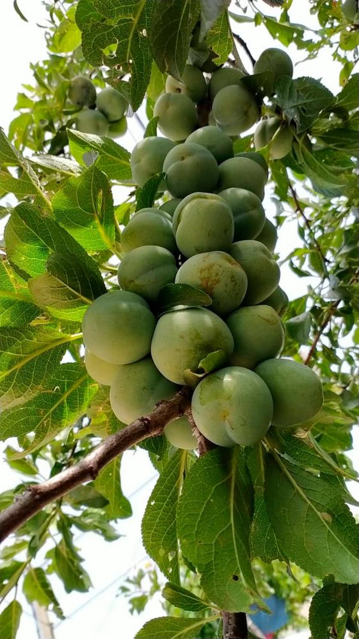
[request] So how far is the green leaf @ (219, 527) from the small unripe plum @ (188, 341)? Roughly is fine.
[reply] Approximately 8 cm.
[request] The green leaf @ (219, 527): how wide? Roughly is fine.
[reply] Approximately 3 cm.
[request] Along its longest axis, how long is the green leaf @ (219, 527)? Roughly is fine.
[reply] Approximately 7 cm.
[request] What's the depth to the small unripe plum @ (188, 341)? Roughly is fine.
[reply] Approximately 36 cm.
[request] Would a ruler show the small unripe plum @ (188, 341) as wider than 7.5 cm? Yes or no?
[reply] No.
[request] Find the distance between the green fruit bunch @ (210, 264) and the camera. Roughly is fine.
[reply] Approximately 39 cm.
